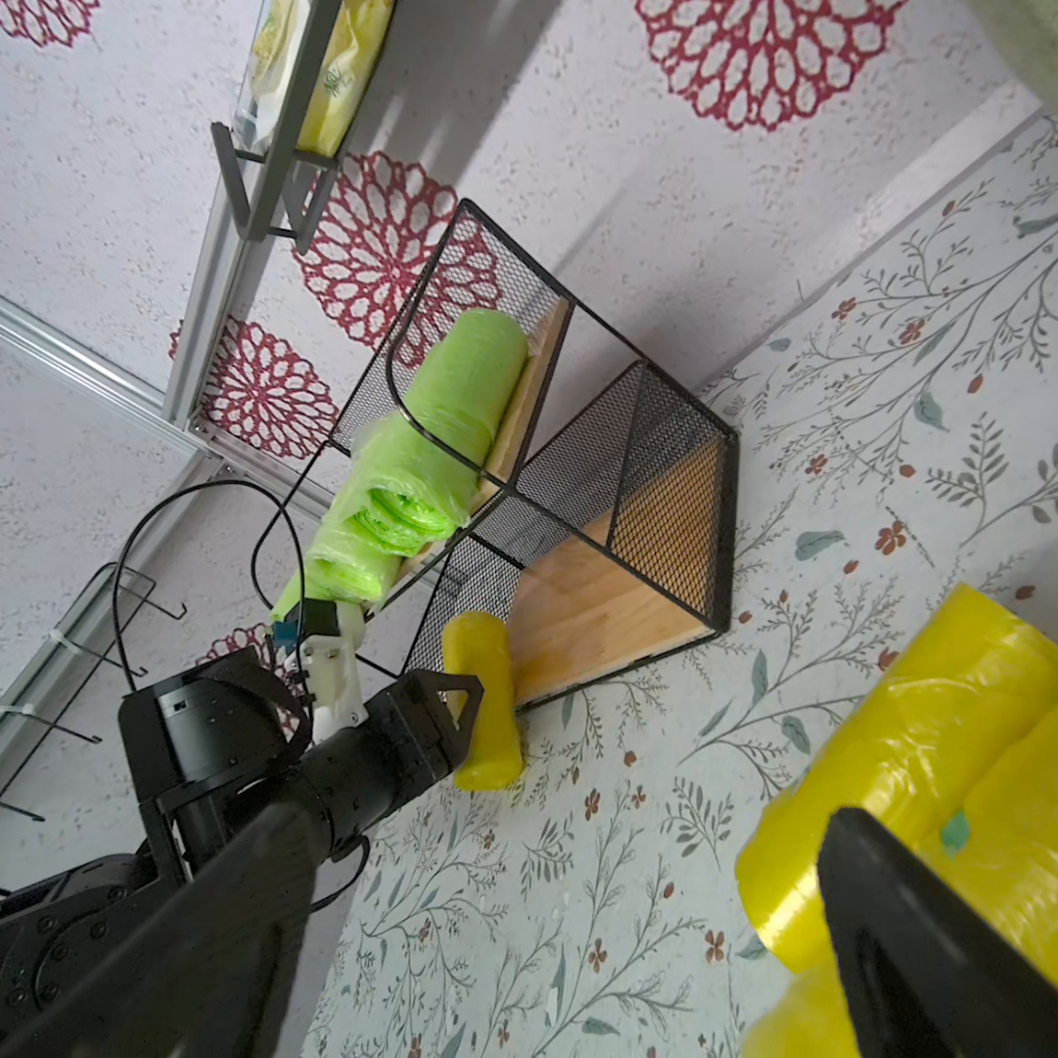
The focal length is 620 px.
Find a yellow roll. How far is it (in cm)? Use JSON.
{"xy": [979, 676], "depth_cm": 19.7}
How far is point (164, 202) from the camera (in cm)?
60.1
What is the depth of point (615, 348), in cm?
61.2
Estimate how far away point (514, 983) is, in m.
0.376
